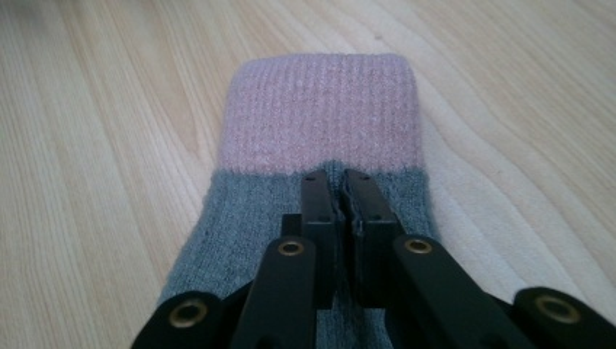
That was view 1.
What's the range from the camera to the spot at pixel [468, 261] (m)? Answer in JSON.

{"answer_m": 0.131}

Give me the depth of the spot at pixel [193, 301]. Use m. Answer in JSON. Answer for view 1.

{"answer_m": 0.058}

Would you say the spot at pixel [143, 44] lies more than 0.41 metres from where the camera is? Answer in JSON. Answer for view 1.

{"answer": false}

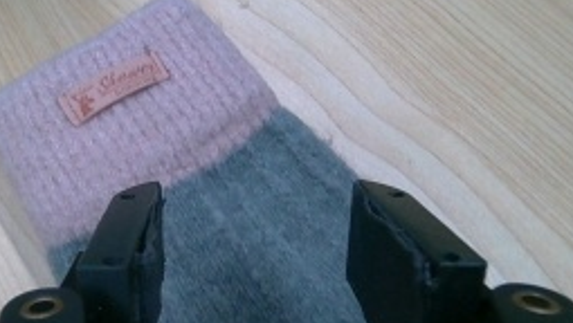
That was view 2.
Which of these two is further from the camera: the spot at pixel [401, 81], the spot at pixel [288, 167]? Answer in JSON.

{"answer": "spot at pixel [401, 81]"}

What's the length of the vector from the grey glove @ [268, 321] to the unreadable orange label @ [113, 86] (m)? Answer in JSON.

{"answer_m": 0.079}

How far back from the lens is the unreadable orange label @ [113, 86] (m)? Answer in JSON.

{"answer_m": 0.136}

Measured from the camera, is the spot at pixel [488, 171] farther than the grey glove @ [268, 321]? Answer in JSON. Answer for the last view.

{"answer": true}

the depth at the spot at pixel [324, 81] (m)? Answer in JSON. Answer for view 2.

{"answer_m": 0.192}

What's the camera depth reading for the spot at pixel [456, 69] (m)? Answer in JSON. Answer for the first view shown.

{"answer_m": 0.159}

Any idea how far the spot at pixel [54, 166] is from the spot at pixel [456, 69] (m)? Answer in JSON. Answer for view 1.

{"answer_m": 0.212}

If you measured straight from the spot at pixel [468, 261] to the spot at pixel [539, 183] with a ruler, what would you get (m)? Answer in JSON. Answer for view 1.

{"answer_m": 0.048}

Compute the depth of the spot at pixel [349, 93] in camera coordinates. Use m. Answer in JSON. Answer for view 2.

{"answer_m": 0.191}

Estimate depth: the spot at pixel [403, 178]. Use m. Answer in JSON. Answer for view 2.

{"answer_m": 0.179}

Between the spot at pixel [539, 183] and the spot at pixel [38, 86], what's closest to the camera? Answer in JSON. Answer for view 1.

{"answer": "spot at pixel [539, 183]"}

